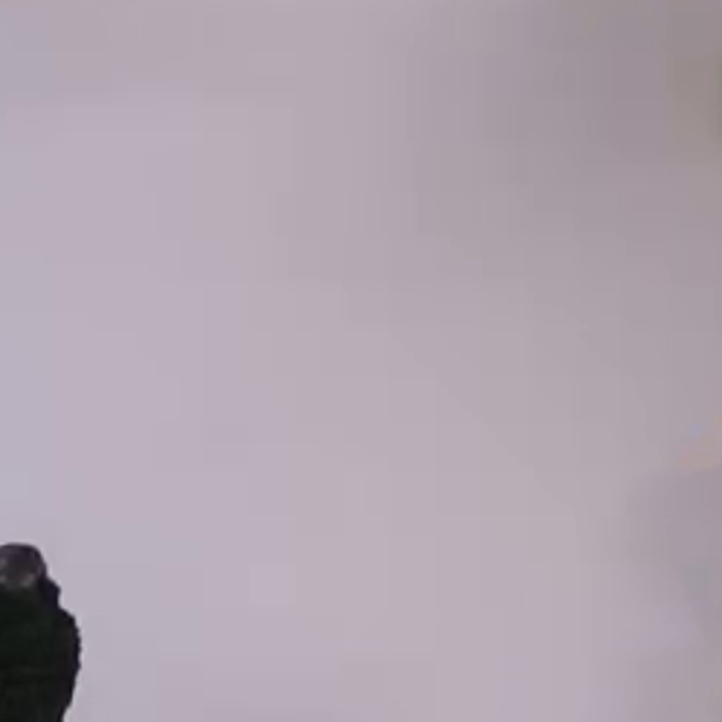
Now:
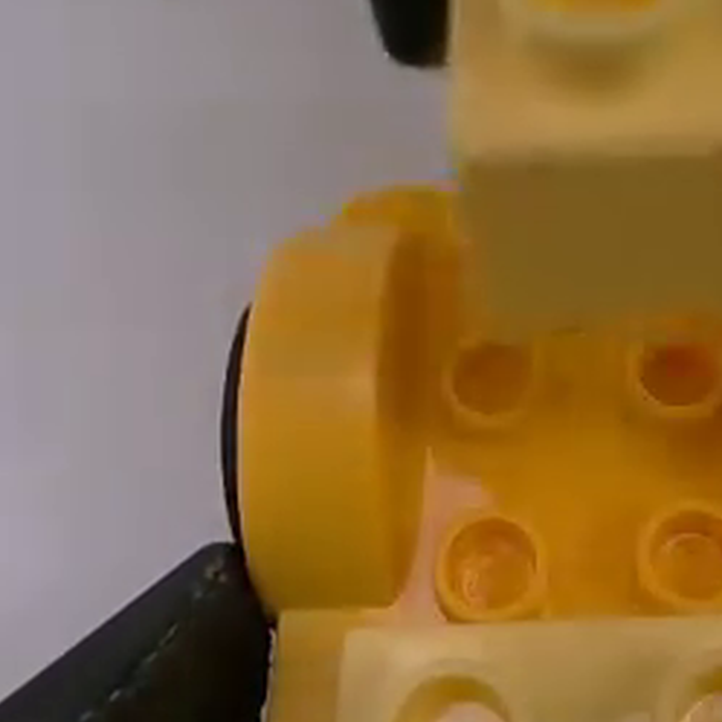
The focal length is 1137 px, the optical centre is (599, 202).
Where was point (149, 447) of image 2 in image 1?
[679, 547]
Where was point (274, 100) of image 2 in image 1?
[720, 357]
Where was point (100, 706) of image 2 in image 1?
on the gripper
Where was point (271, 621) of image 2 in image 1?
on the gripper
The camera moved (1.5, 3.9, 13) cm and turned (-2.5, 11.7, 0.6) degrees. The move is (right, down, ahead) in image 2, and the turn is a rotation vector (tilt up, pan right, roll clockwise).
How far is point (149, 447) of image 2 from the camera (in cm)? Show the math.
Same point in image 1: (679, 547)
Lens distortion: small
Corrected for the turn = (679, 547) rotated by (2.5, -11.7, -0.6) degrees = (450, 496)
Disparity in x = 450 - 149 = 301 px
Pixels from centre = 450 - 599 = -149 px
Depth = (focal length · move right - pixels from centre · move ahead) / disparity = (1137 · 1.5 - (-149) · 13) / 301 = (1705.5 - (-1937)) / 301 = 3642.5 / 301 = 12.1 cm
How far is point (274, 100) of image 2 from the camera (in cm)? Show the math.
Same point in image 1: (720, 357)
Lens distortion: small
Corrected for the turn = (720, 357) rotated by (2.5, -11.7, -0.6) degrees = (488, 306)
Disparity in x = 488 - 274 = 214 px
Pixels from centre = 488 - 599 = -111 px
Depth = (focal length · move right - pixels from centre · move ahead) / disparity = (1137 · 1.5 - (-111) · 13) / 214 = (1705.5 - (-1443)) / 214 = 3148.5 / 214 = 14.7 cm
